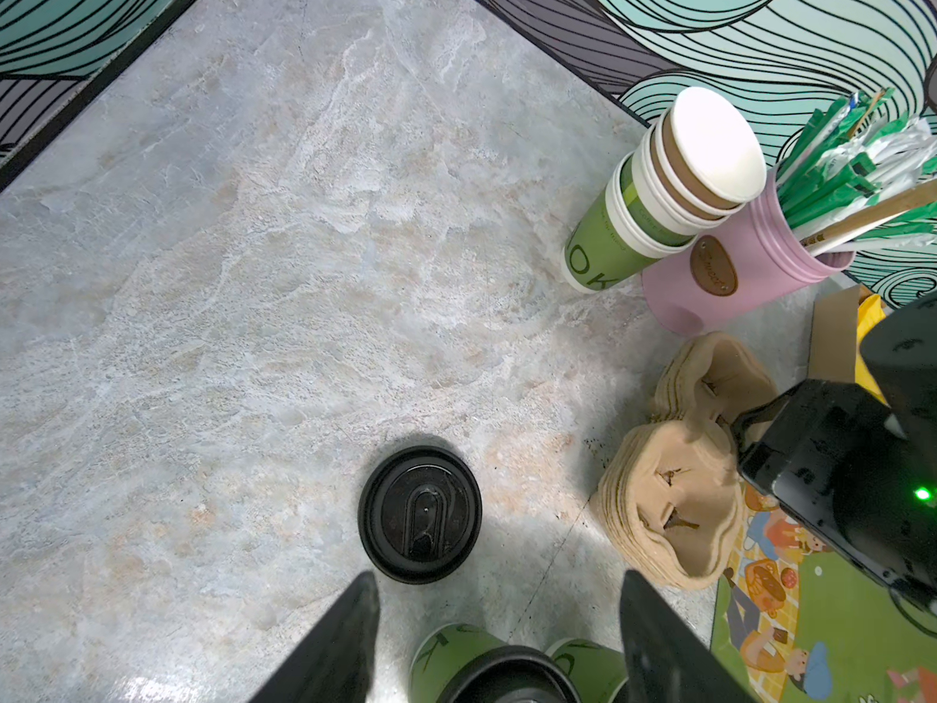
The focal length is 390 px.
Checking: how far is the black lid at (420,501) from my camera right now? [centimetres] I'd estimate 27.9 centimetres.
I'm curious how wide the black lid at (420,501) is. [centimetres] I'd estimate 8.5 centimetres.
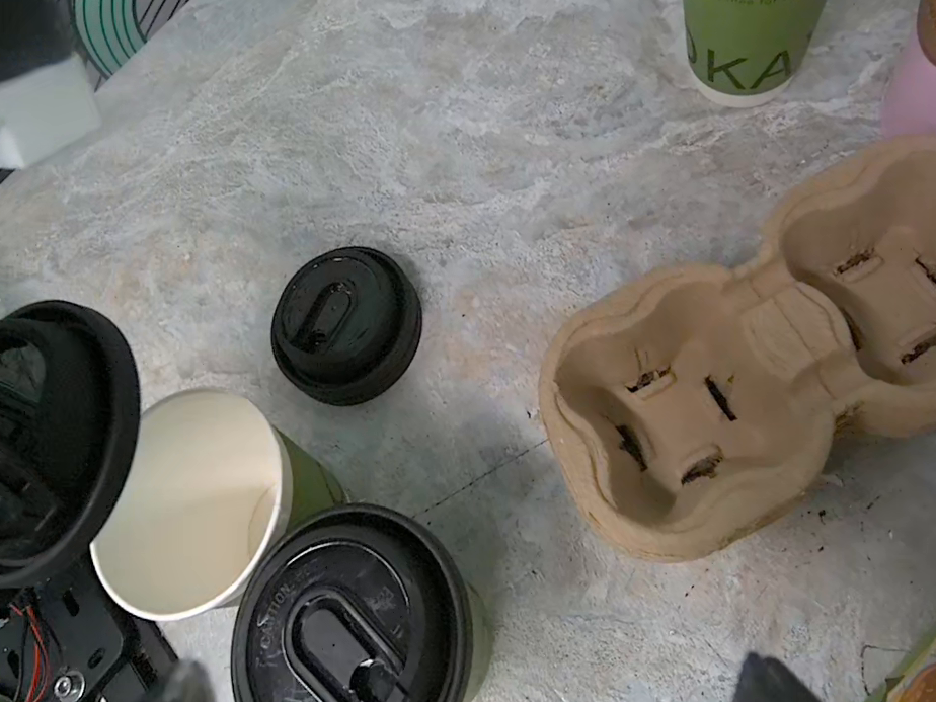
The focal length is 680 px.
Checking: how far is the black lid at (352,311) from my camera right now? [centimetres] I'd estimate 38.7 centimetres.
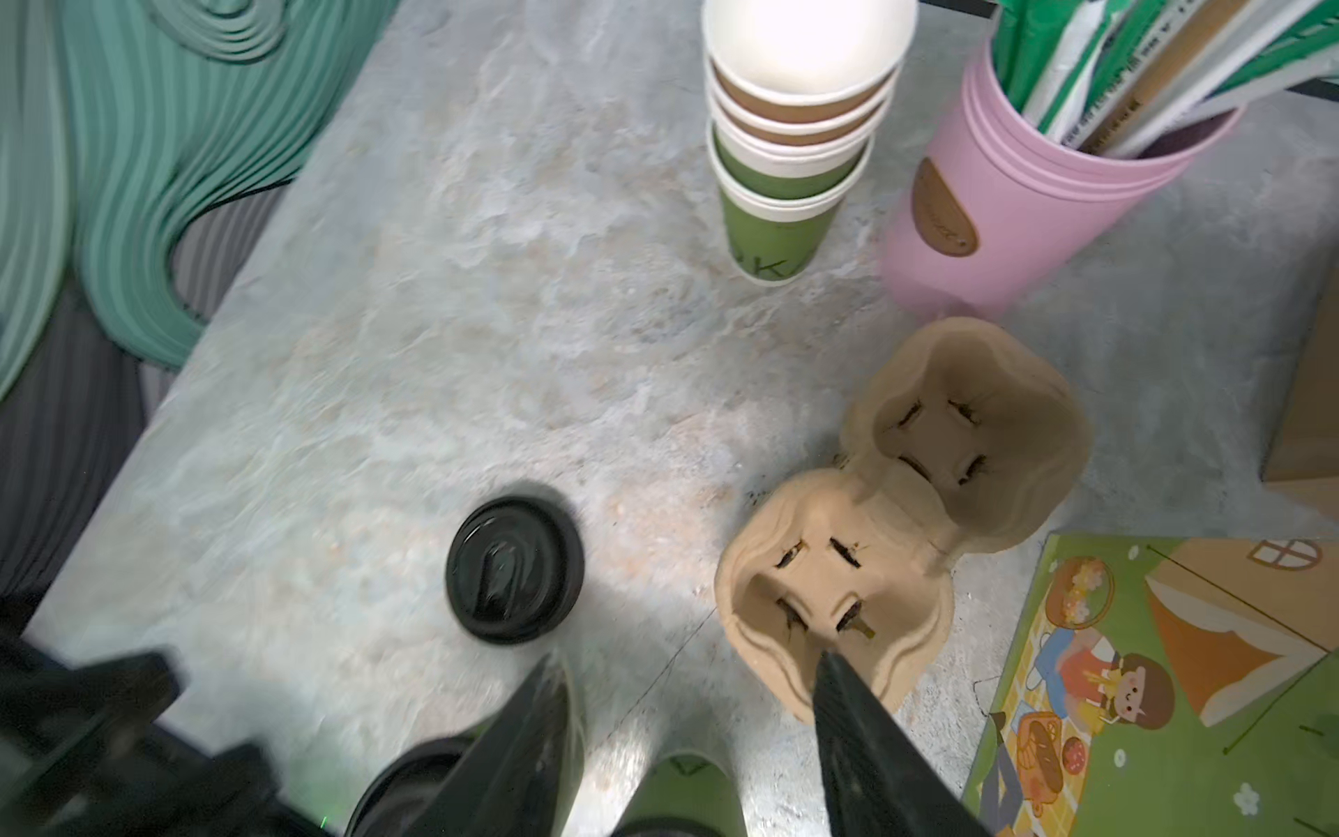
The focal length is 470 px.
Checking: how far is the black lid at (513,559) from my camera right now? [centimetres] I'd estimate 30.0 centimetres.
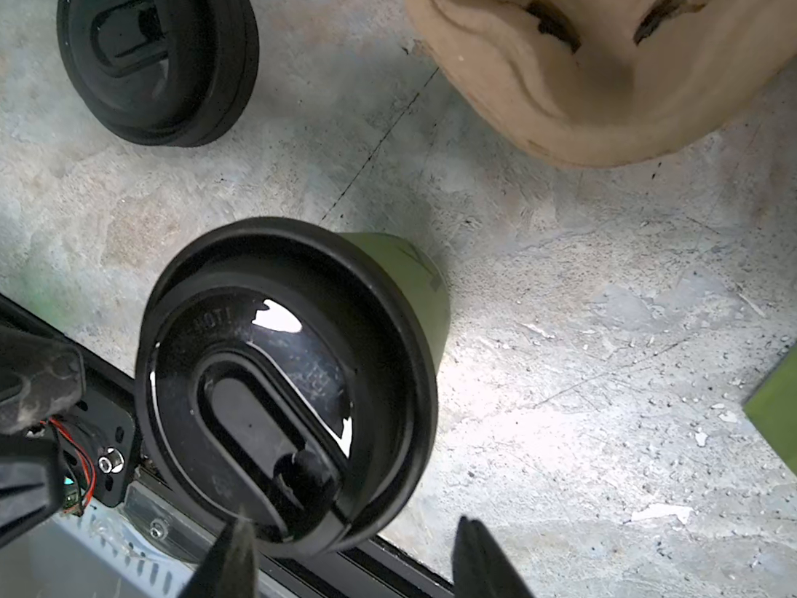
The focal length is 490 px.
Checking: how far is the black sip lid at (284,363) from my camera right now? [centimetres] I'd estimate 11.8 centimetres.
